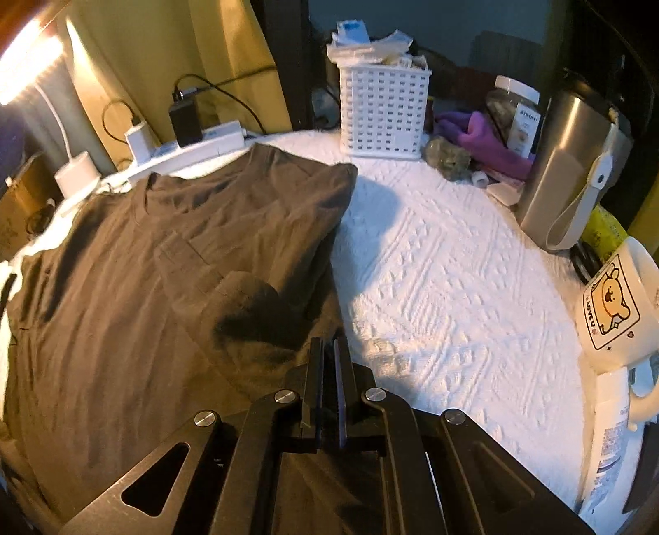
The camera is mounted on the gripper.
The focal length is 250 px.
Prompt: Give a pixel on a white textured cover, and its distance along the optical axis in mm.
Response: <445, 288>, 163 mm

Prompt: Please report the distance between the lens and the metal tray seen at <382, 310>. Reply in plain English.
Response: I can't spot any metal tray.

